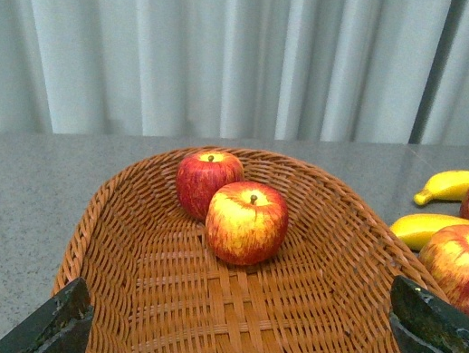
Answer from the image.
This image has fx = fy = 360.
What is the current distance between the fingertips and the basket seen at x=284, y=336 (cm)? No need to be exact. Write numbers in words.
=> eighteen centimetres
